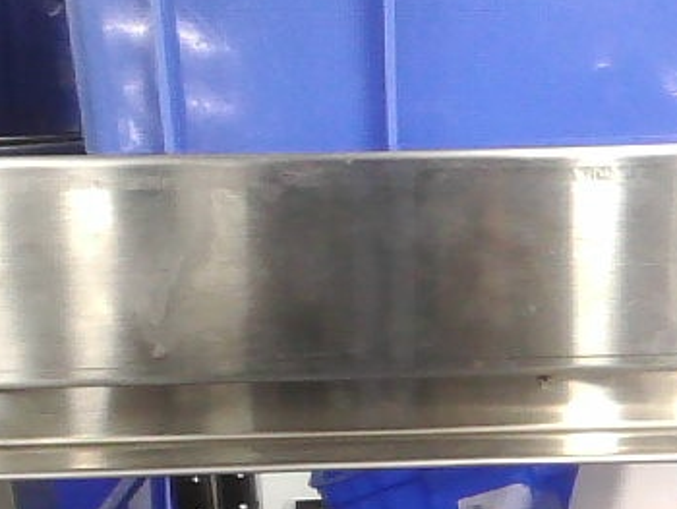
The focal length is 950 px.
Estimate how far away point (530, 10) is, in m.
0.285
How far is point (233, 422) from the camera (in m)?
0.330
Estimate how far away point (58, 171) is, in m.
0.280
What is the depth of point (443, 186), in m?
0.284
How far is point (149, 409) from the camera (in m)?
0.328
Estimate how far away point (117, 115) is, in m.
0.290
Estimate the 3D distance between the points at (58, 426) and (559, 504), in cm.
67.3
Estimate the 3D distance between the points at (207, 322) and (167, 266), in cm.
2.1
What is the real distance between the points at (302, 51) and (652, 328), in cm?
13.6
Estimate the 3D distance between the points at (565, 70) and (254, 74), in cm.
9.4
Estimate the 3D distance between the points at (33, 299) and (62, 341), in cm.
1.5
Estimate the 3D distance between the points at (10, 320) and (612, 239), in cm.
18.4
